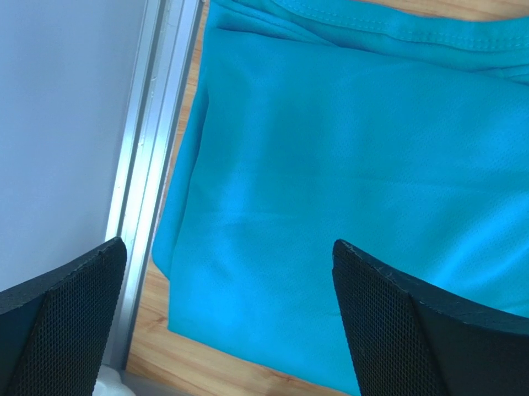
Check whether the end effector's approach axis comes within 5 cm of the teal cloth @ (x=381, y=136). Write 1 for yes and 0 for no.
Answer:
0
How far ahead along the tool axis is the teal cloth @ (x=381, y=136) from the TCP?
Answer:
67 mm from the fingertips.
